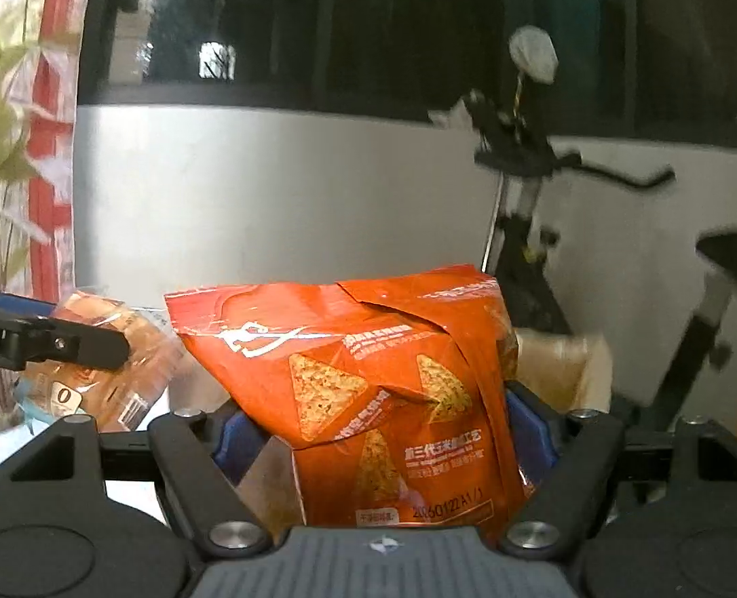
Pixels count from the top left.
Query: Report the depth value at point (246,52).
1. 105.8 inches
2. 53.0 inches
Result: 2.
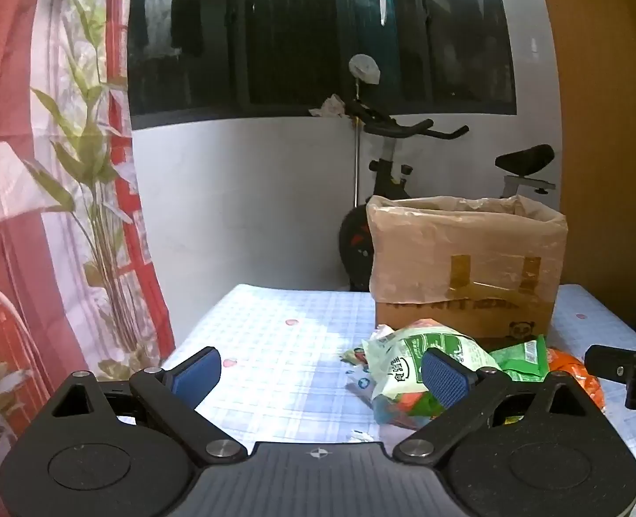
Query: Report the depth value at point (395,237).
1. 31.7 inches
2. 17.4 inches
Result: 2.
